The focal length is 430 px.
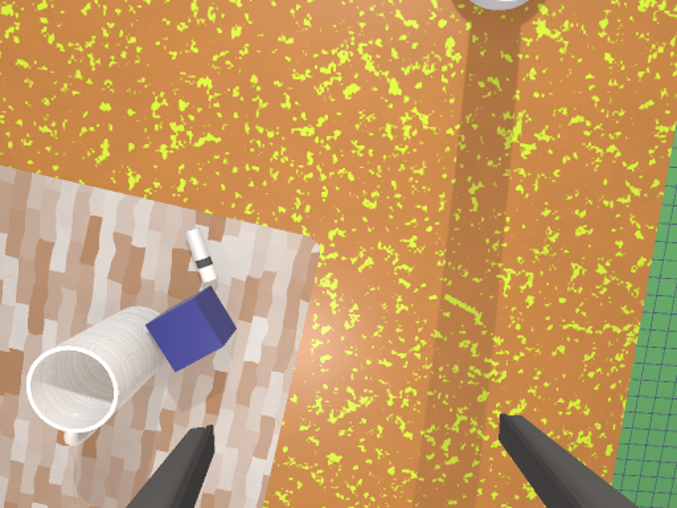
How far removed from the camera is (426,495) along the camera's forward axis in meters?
0.443

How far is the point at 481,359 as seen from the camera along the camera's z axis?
420 mm

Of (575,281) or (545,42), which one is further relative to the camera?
(575,281)

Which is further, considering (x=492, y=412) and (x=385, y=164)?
(x=492, y=412)

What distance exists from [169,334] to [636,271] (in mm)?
434

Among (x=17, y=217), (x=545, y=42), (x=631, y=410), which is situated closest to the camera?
(x=545, y=42)

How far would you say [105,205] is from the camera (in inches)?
15.72

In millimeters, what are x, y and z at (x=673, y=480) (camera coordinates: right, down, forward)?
(1121, 759, 1426)

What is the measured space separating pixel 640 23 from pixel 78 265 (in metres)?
0.557

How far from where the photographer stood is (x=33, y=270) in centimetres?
40.9

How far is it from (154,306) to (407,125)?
296mm

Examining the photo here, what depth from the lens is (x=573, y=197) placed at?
0.397 meters

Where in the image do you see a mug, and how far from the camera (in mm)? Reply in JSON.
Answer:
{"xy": [85, 382], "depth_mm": 368}

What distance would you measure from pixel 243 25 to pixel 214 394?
0.348 metres

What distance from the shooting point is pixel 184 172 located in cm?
39.5

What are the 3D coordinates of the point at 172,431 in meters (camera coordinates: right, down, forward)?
(-0.168, 0.181, 0.433)

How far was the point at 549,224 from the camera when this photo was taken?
40.0cm

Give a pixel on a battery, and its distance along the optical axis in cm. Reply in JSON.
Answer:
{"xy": [201, 254], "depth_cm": 39.2}

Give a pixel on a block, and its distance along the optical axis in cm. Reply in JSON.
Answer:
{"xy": [192, 328], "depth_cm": 36.6}

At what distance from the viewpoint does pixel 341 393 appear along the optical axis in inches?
16.80
